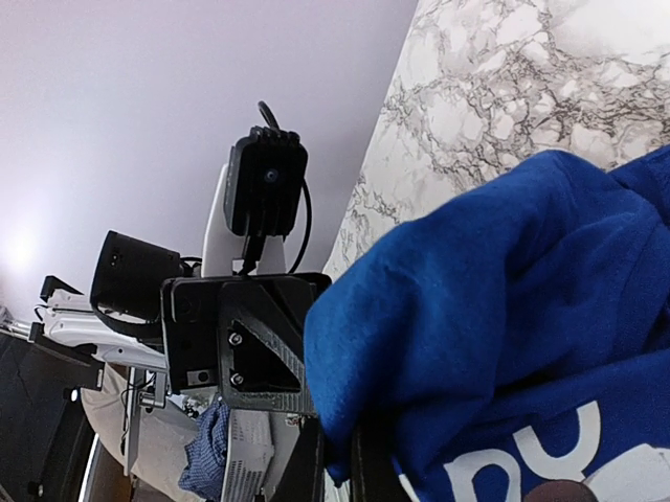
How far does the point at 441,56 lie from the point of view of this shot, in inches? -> 14 inches
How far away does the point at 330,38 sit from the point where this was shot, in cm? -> 52 centimeters
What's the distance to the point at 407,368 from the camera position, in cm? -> 8 centimeters
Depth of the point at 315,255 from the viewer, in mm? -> 685 millimeters
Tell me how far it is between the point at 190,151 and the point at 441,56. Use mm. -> 416 millimeters
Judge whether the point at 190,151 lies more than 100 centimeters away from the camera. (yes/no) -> no
